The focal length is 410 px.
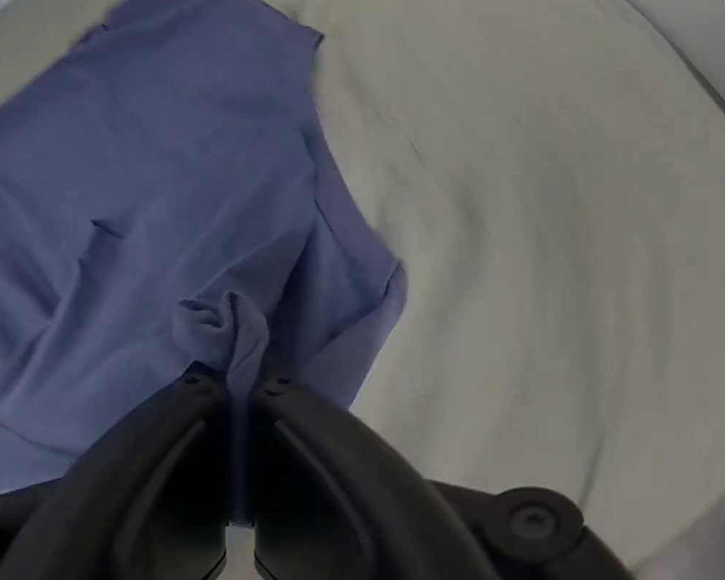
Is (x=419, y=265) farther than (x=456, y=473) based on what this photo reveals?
Yes

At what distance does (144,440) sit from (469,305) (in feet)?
0.56

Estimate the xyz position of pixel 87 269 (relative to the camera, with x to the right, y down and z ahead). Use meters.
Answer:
(-0.167, -0.006, 0.215)

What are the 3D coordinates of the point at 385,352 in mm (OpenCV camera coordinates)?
(12, 31, 207)

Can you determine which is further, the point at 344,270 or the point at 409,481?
the point at 344,270

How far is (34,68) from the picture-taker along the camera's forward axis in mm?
361

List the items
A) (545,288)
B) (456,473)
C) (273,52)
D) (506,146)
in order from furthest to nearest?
(273,52), (506,146), (545,288), (456,473)

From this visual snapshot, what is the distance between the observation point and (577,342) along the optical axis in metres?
0.20

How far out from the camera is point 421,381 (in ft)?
0.66

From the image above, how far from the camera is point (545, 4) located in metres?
0.26

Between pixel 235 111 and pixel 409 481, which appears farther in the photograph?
pixel 235 111

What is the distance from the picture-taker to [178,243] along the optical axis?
0.710 ft

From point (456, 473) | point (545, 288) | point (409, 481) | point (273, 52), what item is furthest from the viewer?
point (273, 52)

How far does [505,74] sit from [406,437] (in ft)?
0.74

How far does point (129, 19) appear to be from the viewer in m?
0.30

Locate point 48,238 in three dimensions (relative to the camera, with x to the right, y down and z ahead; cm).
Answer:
(-21.5, -2.6, 22.7)

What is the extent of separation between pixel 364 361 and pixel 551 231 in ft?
0.39

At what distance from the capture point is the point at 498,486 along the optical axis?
0.595 feet

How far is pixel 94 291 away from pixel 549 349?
9.91 inches

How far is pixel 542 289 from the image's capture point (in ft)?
0.68

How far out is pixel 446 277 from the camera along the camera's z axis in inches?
8.46

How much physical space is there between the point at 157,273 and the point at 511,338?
0.19m

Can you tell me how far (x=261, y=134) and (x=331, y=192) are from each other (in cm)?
6.1
